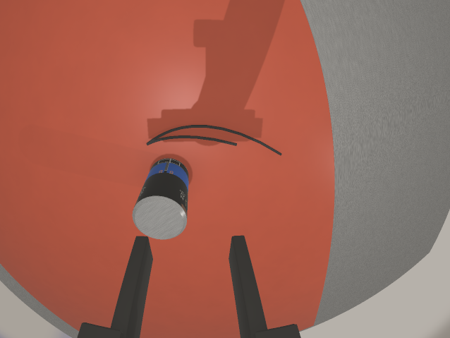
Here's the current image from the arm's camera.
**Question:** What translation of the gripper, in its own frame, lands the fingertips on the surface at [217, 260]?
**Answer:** 53 millimeters to the right, 280 millimeters down and 213 millimeters forward, relative to the hand.

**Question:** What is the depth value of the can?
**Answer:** The depth is 222 millimeters.

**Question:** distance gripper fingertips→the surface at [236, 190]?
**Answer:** That's about 248 millimeters.

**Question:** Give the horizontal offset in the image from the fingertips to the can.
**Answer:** For the can: 32 millimeters to the left.

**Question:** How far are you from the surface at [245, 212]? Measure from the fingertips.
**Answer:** Roughly 276 millimeters.

